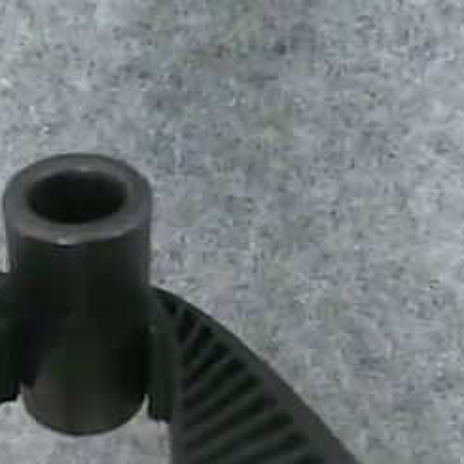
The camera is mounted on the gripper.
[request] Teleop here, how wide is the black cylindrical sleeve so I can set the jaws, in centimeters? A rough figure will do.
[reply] It's about 2 centimeters across.
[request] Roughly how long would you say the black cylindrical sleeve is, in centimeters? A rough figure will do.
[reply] It comes to about 4 centimeters.
